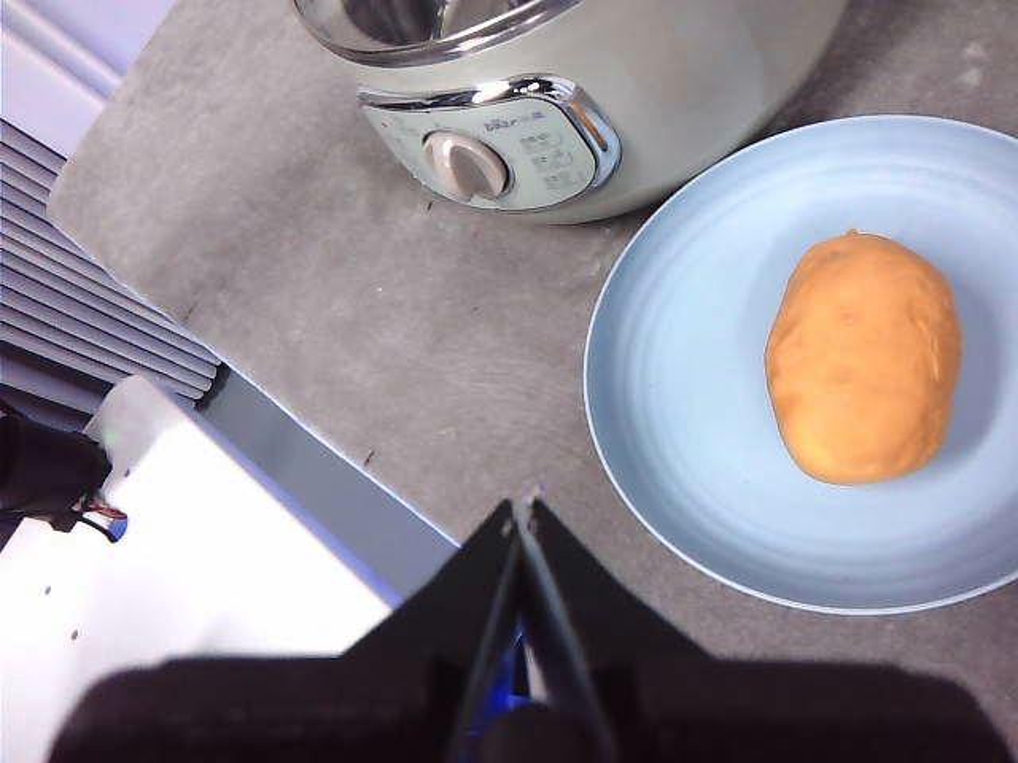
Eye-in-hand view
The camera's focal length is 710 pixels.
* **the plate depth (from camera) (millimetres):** 303
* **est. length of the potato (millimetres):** 86
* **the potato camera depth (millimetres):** 232
